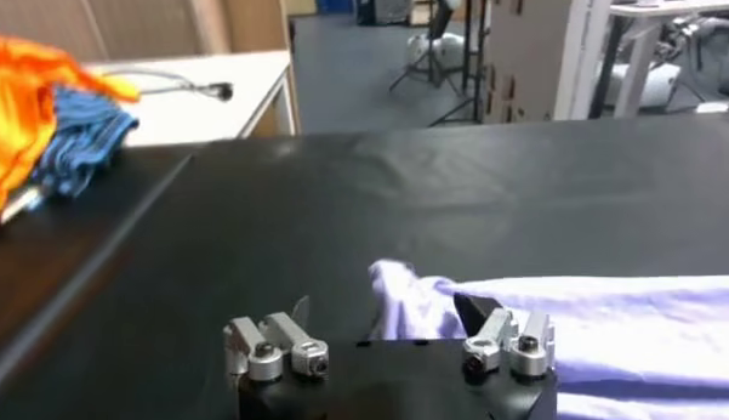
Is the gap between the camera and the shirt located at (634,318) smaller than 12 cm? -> Nope.
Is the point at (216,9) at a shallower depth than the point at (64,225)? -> Nope.
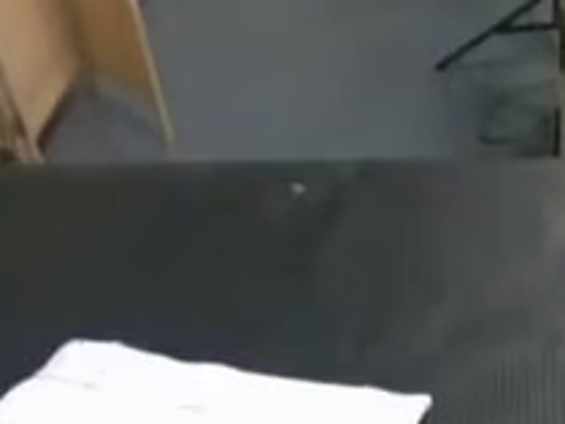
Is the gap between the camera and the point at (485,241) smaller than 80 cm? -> Yep.
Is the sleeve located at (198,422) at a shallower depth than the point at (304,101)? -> Yep.
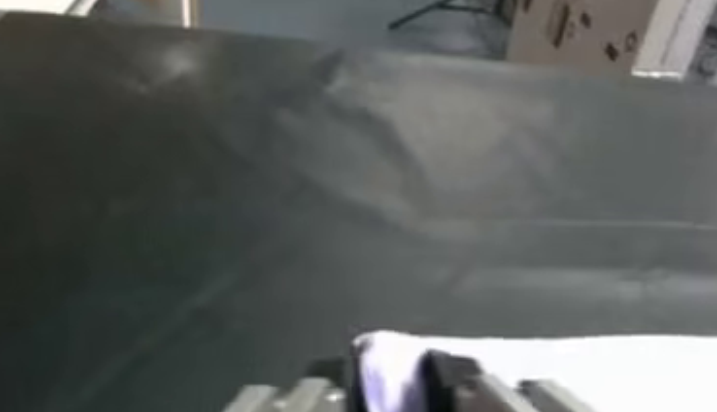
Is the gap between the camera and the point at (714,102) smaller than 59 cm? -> Yep.
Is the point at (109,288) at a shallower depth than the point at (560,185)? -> Yep.
